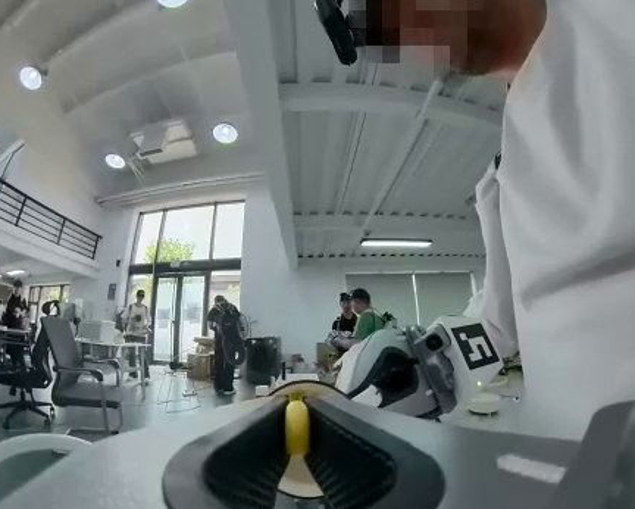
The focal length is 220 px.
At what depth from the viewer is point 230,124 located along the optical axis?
13.188 feet

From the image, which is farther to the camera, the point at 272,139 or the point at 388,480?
the point at 272,139

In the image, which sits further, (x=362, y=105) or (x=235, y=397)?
(x=235, y=397)

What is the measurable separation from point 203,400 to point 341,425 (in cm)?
323.5

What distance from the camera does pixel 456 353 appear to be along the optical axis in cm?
20.9

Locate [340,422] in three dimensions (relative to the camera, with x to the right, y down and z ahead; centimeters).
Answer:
(1.0, 6.3, 7.0)

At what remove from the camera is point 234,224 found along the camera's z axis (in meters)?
5.257

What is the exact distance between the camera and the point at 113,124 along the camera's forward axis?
11.666 feet

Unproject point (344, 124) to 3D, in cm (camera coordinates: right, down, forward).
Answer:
(25.4, -115.5, 190.0)

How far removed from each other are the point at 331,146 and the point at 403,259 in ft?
12.860

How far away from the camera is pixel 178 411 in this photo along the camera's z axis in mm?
1833

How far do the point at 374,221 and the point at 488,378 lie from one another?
348.8cm

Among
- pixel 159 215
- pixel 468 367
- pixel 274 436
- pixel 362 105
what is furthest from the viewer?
pixel 159 215

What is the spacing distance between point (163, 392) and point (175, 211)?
456.7 cm

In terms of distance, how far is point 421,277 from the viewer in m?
5.332

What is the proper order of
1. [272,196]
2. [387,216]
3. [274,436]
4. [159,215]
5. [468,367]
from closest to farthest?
[274,436]
[468,367]
[272,196]
[387,216]
[159,215]

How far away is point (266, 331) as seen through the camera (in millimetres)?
4412

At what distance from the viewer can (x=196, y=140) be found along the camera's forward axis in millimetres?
4554

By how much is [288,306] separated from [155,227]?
13.621ft

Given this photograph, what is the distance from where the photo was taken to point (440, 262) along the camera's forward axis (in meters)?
5.406

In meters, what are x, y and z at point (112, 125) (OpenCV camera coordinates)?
(-4.411, -3.117, 3.569)

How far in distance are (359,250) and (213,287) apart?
3.410 m

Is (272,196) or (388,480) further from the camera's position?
(272,196)
